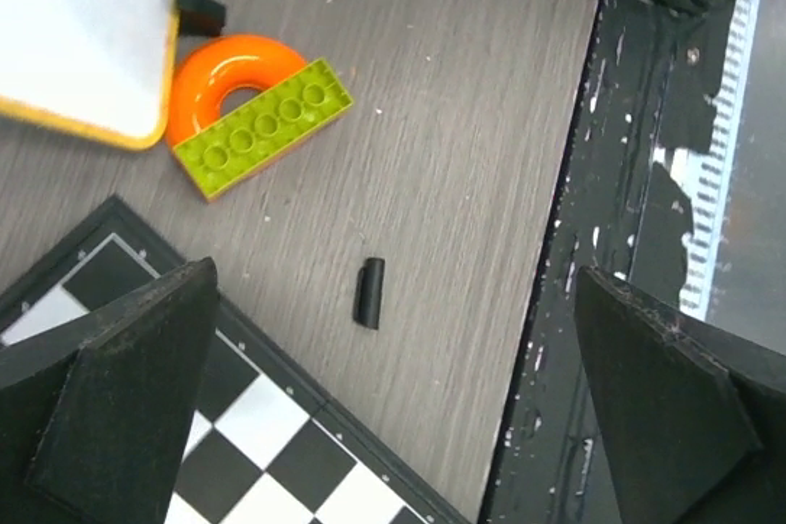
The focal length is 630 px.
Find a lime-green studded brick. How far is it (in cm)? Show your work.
Location: (271, 123)
Opposite edges: (191, 175), (339, 81)
Apparent size = √((339 − 191)² + (175 − 81)²) = 175 px
Real size ≈ 9.6 cm
Distance = focal length × real size / apparent size = 630 × 9.6 / 175 = 34.6 cm
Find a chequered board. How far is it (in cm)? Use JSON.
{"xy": [291, 481], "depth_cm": 33.0}
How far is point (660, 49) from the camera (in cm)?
45.2
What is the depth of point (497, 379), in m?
0.389
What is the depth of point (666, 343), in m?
0.097
